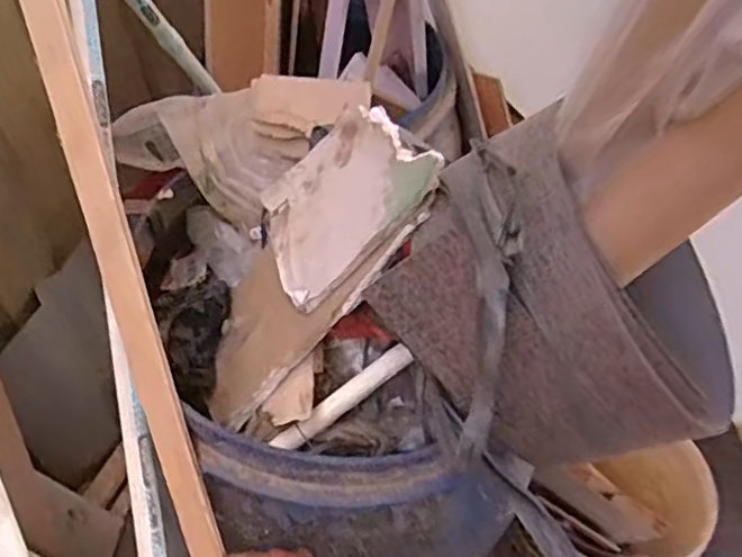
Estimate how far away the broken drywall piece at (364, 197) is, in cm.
66.1
